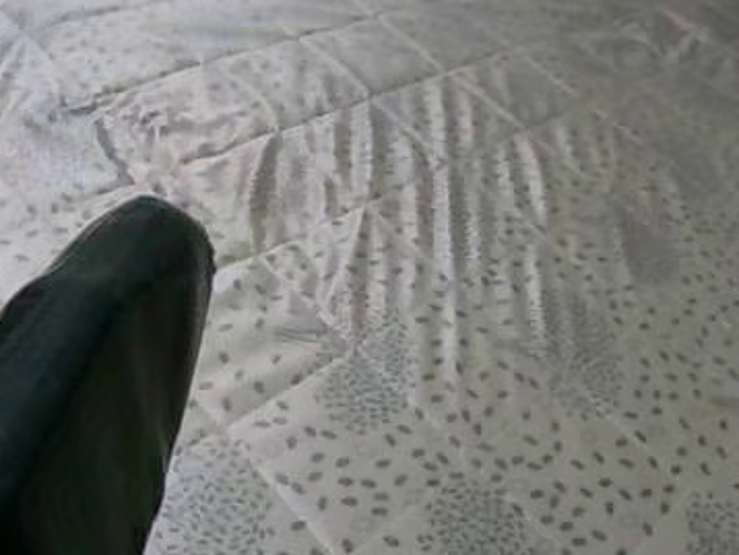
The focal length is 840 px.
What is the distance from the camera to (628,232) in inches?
27.18

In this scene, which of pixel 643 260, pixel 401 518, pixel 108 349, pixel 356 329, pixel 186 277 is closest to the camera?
pixel 108 349

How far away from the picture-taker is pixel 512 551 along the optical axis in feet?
1.574

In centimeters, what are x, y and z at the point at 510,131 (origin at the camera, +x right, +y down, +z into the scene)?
(12.8, -13.2, 74.4)

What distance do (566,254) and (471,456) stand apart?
209 mm

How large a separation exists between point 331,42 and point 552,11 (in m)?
0.290

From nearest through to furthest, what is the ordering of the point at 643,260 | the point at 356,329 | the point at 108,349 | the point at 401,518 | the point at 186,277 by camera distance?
1. the point at 108,349
2. the point at 186,277
3. the point at 401,518
4. the point at 356,329
5. the point at 643,260

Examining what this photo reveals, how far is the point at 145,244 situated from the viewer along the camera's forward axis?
0.290 feet

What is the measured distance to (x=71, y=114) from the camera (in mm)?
640

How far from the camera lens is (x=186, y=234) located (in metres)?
0.096

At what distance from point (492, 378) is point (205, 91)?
0.334m

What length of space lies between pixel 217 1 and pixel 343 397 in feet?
1.435

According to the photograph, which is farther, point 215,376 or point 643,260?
point 643,260

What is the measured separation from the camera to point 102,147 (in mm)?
623

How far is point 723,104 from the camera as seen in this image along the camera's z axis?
2.868ft

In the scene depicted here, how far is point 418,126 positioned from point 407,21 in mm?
168

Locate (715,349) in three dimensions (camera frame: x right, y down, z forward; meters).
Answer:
(0.259, 0.054, 0.621)

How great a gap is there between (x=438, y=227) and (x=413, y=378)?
0.144 meters

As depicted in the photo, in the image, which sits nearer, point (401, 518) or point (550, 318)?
point (401, 518)

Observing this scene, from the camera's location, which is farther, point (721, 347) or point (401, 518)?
point (721, 347)

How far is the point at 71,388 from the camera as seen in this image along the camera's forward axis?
6.6cm

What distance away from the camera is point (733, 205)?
29.62 inches

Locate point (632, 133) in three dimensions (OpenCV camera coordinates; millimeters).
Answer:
(255, -139, 793)
